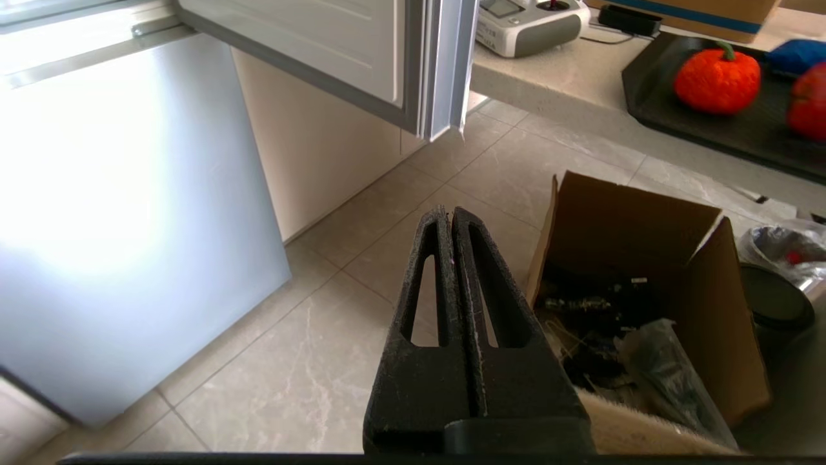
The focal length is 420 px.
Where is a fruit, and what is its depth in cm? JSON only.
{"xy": [718, 76], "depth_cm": 45.4}
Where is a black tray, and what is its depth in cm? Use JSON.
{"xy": [752, 136], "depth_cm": 45.9}
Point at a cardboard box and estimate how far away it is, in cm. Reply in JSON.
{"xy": [623, 230], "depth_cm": 116.0}
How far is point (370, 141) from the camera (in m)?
1.440
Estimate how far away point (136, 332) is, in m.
0.940
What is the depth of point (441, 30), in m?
0.433
